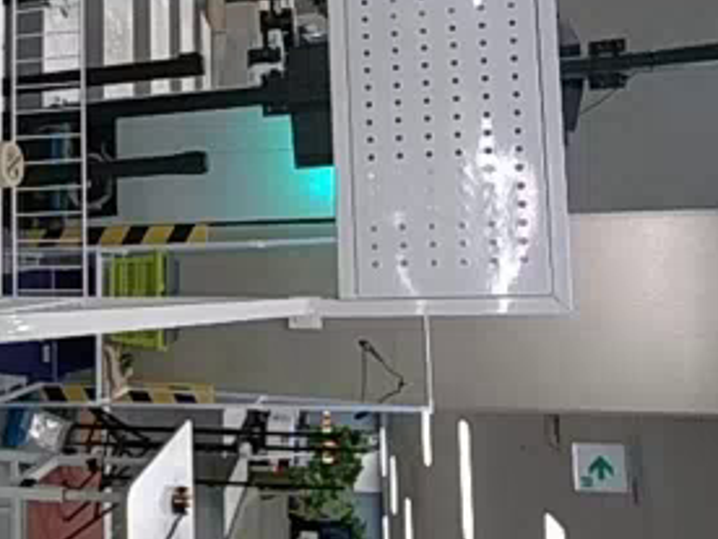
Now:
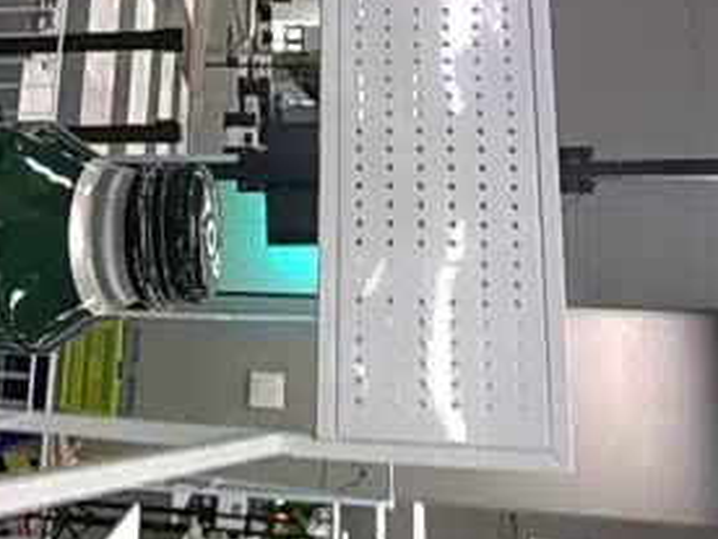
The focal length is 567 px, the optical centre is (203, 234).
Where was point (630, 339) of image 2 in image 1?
[670, 238]
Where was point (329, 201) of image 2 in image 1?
[340, 98]
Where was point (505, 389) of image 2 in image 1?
[508, 247]
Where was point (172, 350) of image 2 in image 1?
[212, 280]
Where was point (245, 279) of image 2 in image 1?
[277, 206]
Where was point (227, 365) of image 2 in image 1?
[266, 291]
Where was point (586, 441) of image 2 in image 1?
[624, 340]
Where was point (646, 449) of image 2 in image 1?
[686, 344]
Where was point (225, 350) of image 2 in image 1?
[262, 276]
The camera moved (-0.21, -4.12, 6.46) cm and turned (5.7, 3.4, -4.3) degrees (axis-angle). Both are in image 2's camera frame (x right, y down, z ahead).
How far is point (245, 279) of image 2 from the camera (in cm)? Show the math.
Same point in image 1: (277, 206)
Lens distortion: small
Without the rotation = (277, 206) rotated by (-5.7, -3.4, 4.3) degrees = (243, 267)
Parallax in y = 267 - 279 = -12 px
Pixels from centre = 267 - 234 = 33 px
Depth = (focal length × move down - pixels from centre × move ahead) / parallax = (567 × (-4.12) - 33 × 6.46) / (-12) = (-2336.04 - 213.18) / (-12) = -2549.22 / (-12) = 212.4 cm
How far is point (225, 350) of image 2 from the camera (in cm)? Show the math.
Same point in image 1: (262, 276)
Lens distortion: small
Without the rotation = (262, 276) rotated by (-5.7, -3.4, 4.3) degrees = (223, 336)
Parallax in y = 336 - 350 = -14 px
Pixels from centre = 336 - 234 = 102 px
Depth = (focal length × move down - pixels from centre × move ahead) / parallax = (567 × (-4.12) - 102 × 6.46) / (-14) = (-2336.04 - 658.92) / (-14) = -2994.96 / (-14) = 213.9 cm
